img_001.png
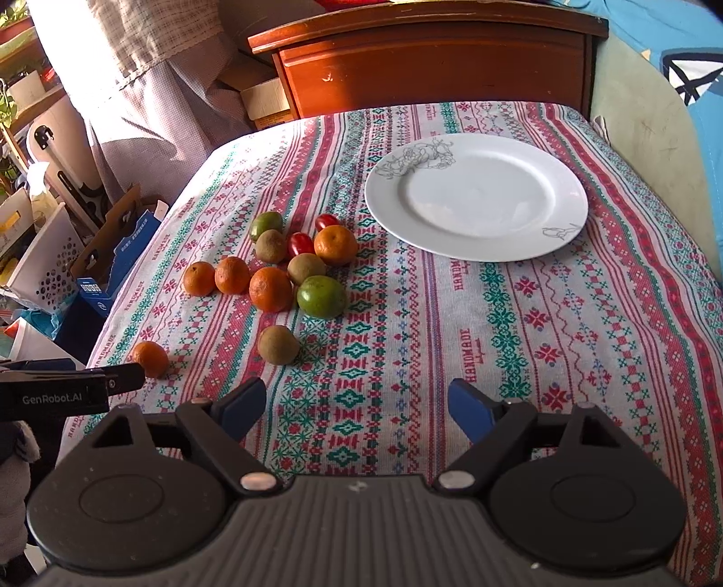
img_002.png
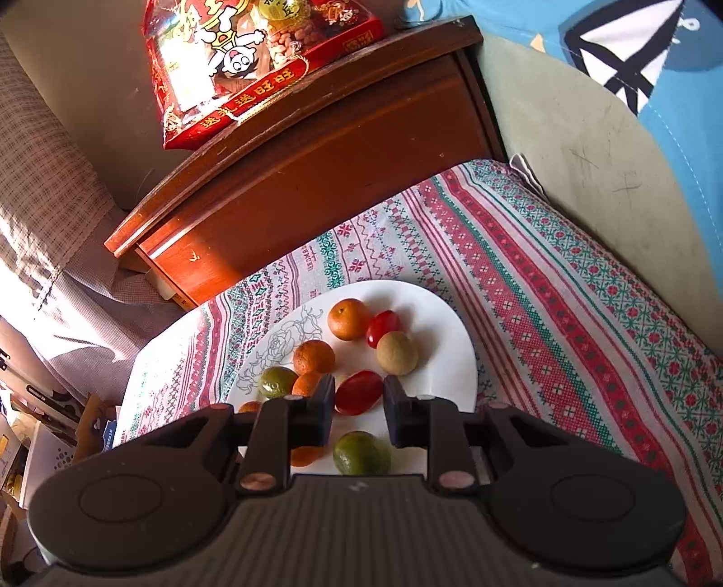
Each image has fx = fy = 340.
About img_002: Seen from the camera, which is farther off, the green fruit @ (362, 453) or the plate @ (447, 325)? plate
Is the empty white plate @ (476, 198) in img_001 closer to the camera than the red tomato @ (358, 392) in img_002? no
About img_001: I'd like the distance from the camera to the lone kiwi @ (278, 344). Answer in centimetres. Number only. 20.3
